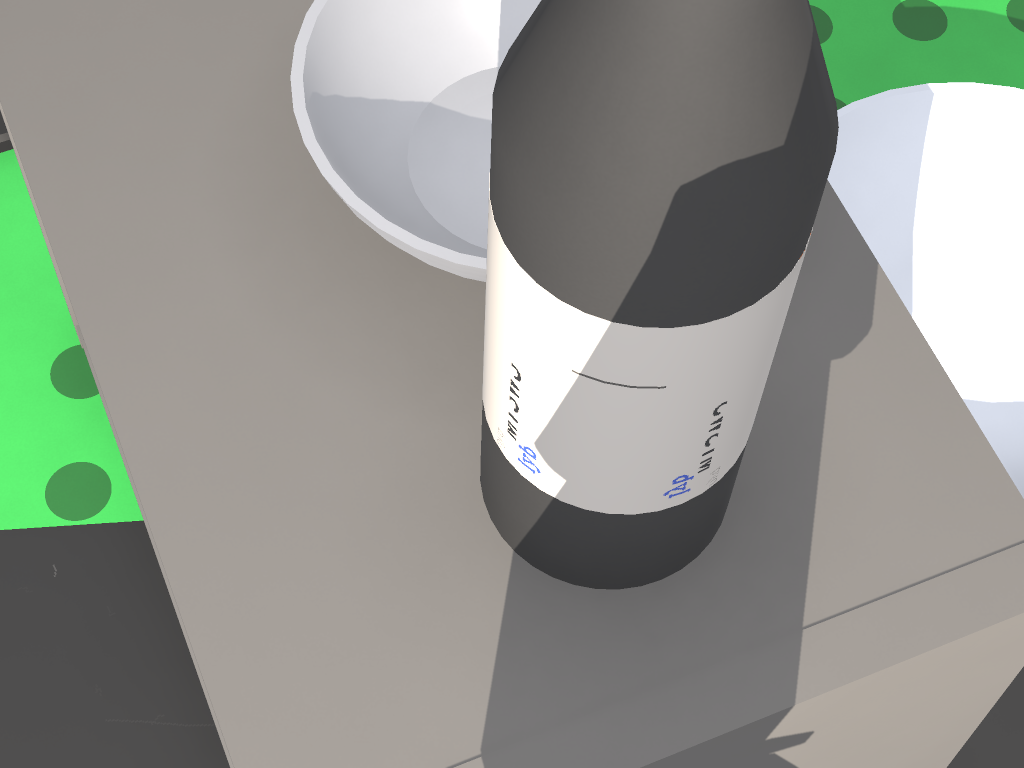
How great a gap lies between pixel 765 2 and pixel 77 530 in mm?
415

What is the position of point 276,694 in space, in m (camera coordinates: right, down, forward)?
(-0.052, 0.069, 0.402)

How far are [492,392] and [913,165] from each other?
1.188ft

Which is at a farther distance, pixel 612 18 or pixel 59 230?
pixel 59 230

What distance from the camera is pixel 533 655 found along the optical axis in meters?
0.408

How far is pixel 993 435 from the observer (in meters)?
0.649

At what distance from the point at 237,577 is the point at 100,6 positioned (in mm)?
178

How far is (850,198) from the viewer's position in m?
0.685

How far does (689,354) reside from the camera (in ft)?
1.070

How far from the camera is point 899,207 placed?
2.268 feet

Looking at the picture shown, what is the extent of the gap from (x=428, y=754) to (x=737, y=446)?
9.6 centimetres

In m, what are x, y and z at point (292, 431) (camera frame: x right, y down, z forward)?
(-0.053, 0.011, 0.435)

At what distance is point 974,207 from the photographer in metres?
0.694

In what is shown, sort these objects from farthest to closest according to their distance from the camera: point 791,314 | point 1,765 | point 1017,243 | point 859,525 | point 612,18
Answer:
point 1017,243
point 1,765
point 791,314
point 859,525
point 612,18

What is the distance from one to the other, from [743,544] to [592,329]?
0.391 ft

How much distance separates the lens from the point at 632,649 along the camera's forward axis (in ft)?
1.344

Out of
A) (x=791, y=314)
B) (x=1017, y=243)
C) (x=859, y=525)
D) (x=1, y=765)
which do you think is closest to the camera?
(x=859, y=525)

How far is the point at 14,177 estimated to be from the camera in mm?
698

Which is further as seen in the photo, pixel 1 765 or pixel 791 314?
pixel 1 765

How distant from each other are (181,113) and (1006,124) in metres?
0.345

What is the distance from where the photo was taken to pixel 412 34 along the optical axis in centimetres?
47.8

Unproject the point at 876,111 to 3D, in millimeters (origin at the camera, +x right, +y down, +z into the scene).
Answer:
(137, -102, 679)
